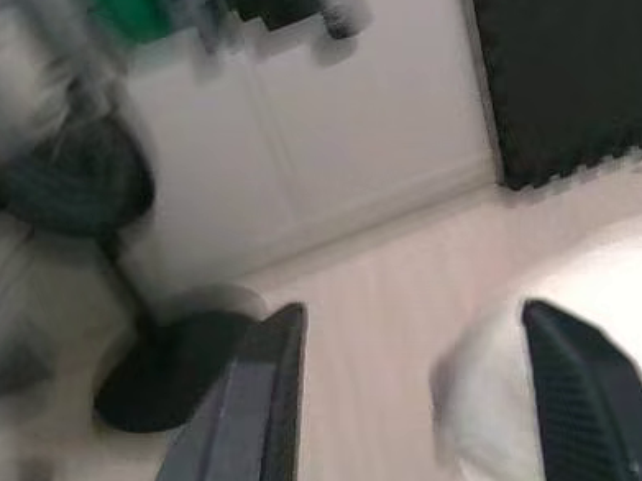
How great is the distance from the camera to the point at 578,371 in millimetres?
86

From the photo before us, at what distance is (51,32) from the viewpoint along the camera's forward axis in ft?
0.578

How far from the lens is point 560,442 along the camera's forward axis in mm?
92

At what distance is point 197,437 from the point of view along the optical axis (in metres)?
0.078

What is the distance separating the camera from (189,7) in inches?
6.51

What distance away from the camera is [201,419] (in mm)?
81

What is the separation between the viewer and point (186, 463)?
0.248 feet

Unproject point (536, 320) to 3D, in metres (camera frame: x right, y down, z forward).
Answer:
(0.034, 0.013, 0.104)

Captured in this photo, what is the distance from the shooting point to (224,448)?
0.245 feet

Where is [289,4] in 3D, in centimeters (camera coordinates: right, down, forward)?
(-0.8, -5.8, 16.4)

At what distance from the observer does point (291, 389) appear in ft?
0.292
